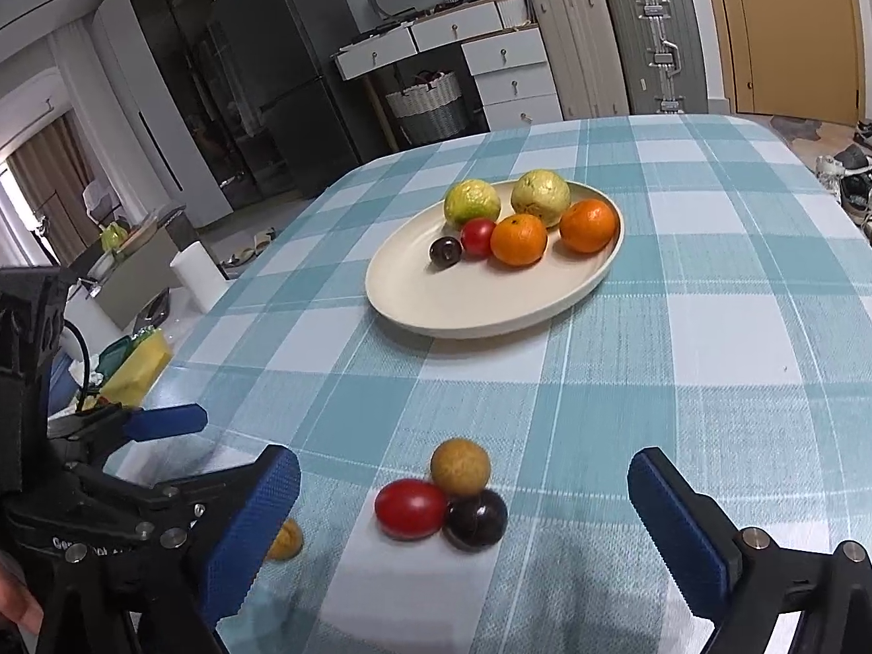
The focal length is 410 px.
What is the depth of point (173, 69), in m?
1.727
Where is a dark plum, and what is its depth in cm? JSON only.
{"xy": [477, 518], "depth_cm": 15.3}
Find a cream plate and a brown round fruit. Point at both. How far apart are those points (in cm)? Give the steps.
Cream plate: at (446, 300), depth ≈ 29.4 cm
Brown round fruit: at (460, 466), depth ≈ 17.0 cm
Difference across the image ≈ 8.4 cm
Depth difference = 29.4 - 17.0 = 12.4 cm
Distance = sqrt(difference across the image^2 + depth difference^2) = sqrt(8.4^2 + 12.4^2) = 15.0 cm
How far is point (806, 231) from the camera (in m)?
0.232
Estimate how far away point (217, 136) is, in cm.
212.2
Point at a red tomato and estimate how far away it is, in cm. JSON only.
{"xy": [411, 508], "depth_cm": 16.0}
